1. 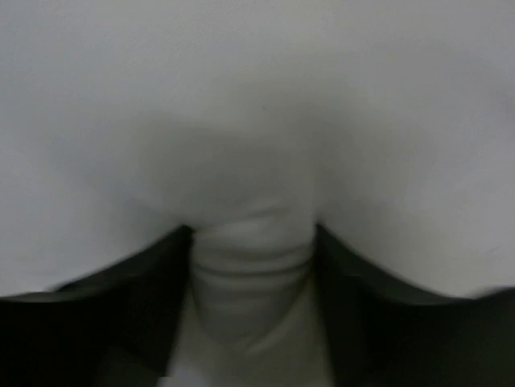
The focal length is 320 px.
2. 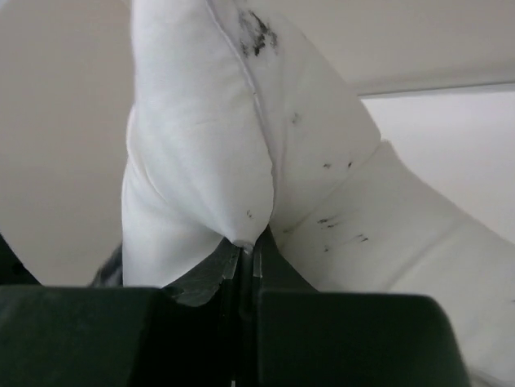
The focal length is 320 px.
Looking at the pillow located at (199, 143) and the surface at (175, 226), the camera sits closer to the pillow located at (199, 143).
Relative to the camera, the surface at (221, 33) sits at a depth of 12.6 cm.
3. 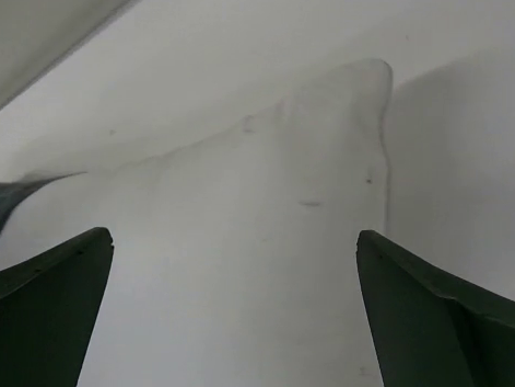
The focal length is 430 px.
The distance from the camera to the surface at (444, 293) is 9.0 cm.
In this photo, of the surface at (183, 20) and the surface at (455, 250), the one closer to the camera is the surface at (455, 250).
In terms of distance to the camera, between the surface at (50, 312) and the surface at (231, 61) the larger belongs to the surface at (231, 61).
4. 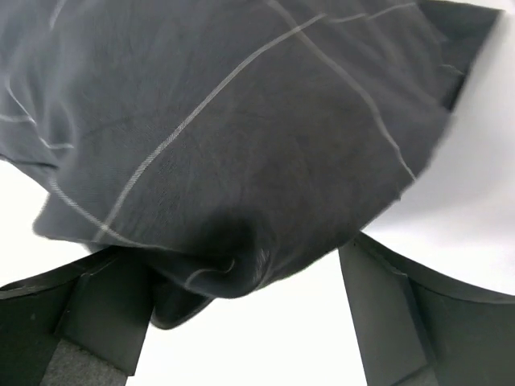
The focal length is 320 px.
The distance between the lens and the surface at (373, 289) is 10.4 cm.
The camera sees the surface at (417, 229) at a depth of 31.2 cm.
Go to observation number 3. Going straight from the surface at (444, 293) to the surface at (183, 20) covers 48.2 cm.
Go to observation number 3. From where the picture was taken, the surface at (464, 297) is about 8.9 cm away.
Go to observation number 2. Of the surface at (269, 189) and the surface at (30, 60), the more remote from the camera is the surface at (30, 60).
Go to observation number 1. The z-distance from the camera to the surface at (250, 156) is 12.4 cm.
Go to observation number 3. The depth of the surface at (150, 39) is 52.2 cm.
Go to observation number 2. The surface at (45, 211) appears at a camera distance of 73.2 cm.
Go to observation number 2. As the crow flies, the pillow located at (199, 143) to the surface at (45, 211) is 76.4 cm.
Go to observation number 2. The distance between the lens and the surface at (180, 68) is 12.8 cm.
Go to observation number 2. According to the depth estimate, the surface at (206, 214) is 12.8 cm from the camera.
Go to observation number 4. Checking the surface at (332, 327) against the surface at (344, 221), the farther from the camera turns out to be the surface at (332, 327).
